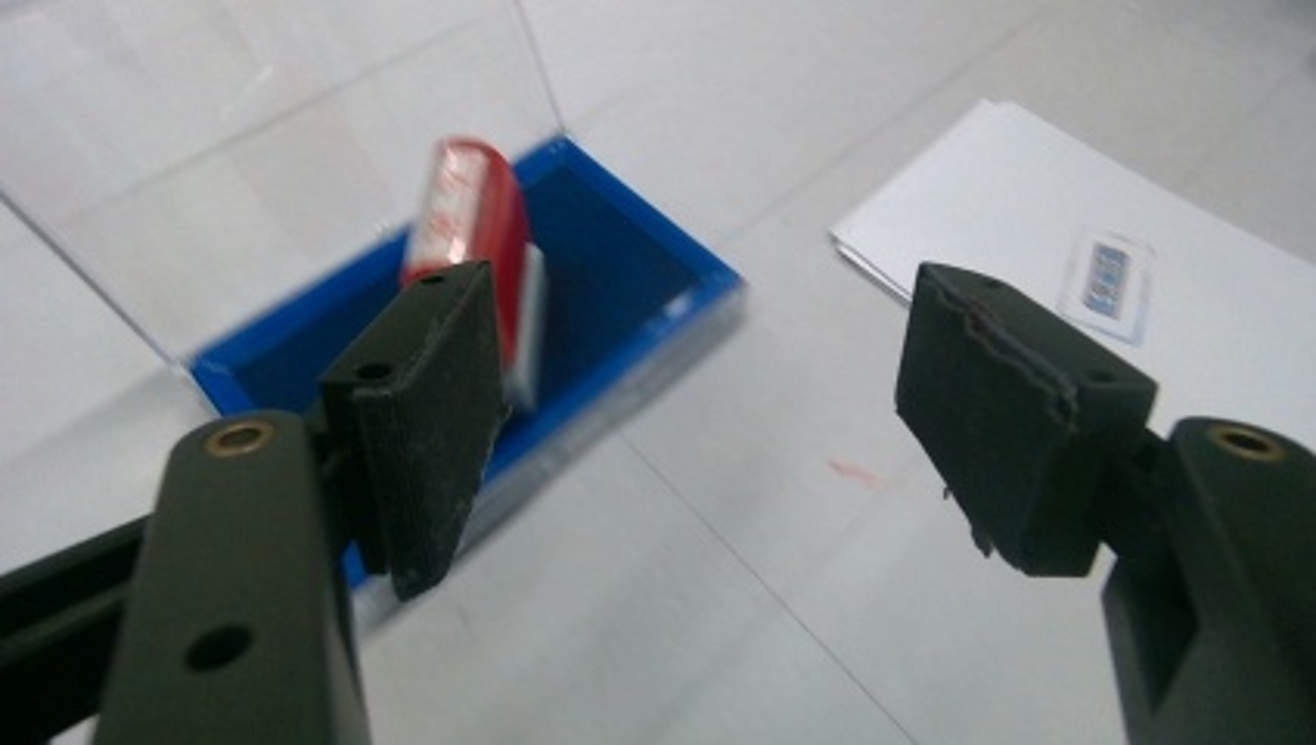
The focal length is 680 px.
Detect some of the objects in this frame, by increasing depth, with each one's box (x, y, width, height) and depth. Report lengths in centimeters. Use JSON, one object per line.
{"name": "blue tray", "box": [192, 140, 550, 406], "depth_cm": 19.6}
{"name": "white paper stack", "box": [832, 102, 484, 348], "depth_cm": 21.2}

